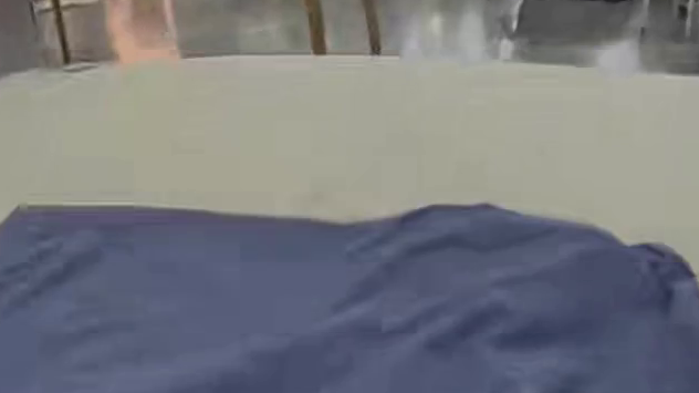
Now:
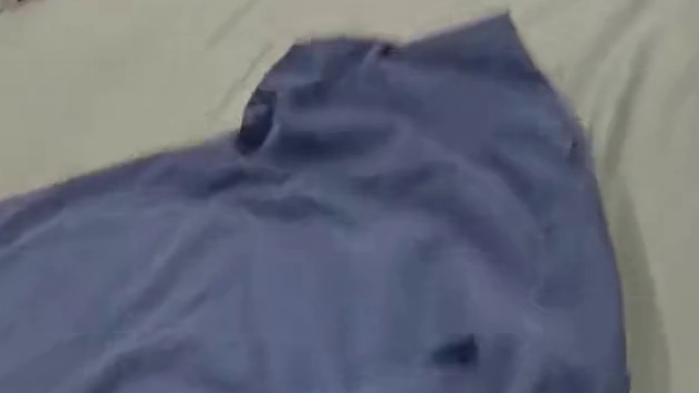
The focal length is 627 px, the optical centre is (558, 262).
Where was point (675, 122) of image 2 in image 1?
out of view
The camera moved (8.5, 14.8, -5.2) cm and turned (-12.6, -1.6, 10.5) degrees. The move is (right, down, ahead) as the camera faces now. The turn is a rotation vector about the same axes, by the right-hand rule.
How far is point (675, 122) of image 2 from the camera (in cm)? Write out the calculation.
Match in image 1: out of view, so can't triangulate
Depth ≈ 33.6 cm
